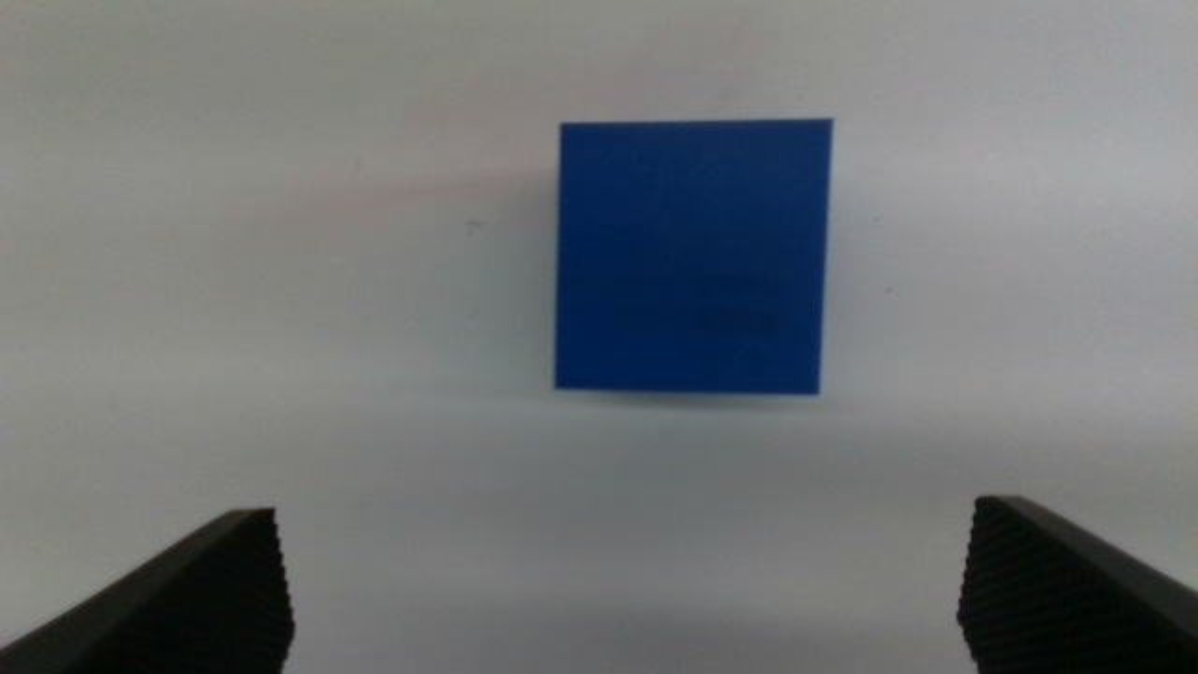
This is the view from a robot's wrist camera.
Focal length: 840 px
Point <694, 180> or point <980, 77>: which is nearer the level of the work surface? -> point <980, 77>
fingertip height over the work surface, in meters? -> 0.092
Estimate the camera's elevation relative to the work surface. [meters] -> 0.208
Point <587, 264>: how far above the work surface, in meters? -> 0.049
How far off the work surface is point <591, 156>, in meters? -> 0.051
